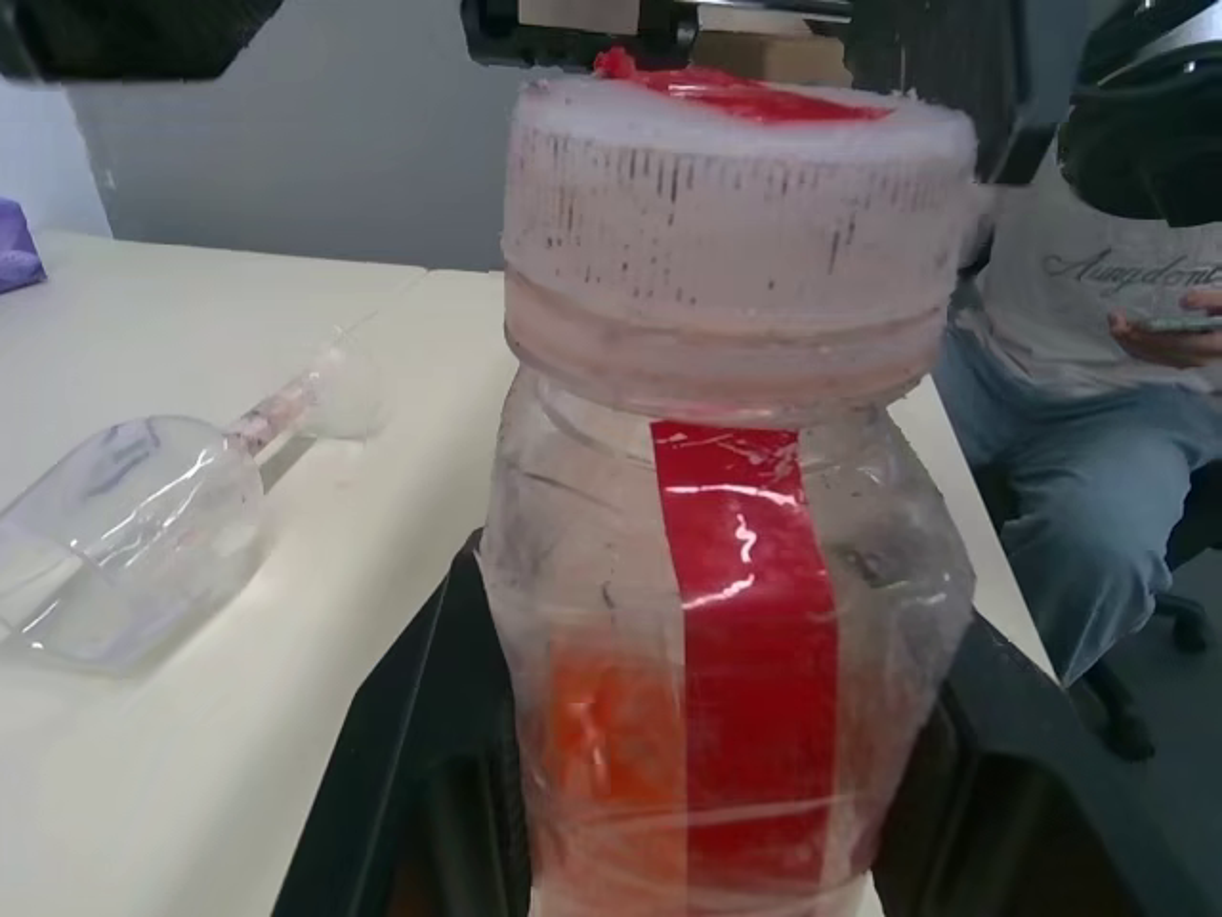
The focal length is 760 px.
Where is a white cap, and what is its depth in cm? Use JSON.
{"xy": [642, 266], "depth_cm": 5.5}
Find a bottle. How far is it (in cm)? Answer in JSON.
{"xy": [690, 478], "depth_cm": 5.9}
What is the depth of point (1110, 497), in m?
0.829
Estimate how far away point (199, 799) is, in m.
0.217
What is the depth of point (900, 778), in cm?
6.4
